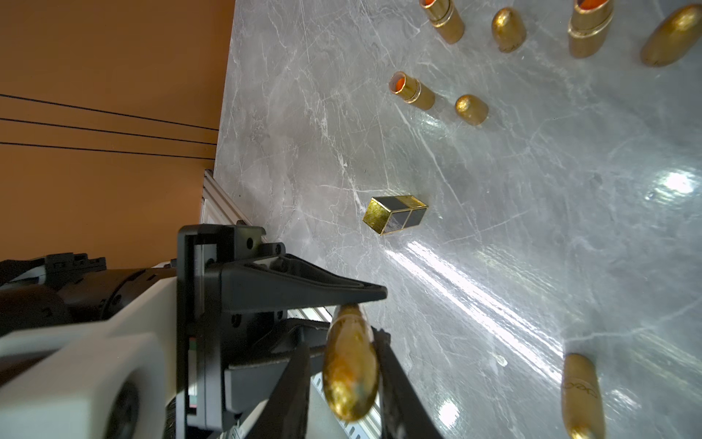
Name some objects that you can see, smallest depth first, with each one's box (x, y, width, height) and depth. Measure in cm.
- gold lipstick tube: [322, 304, 57, 117], 7.6 cm
- black and gold box: [363, 195, 64, 40], 20.4 cm

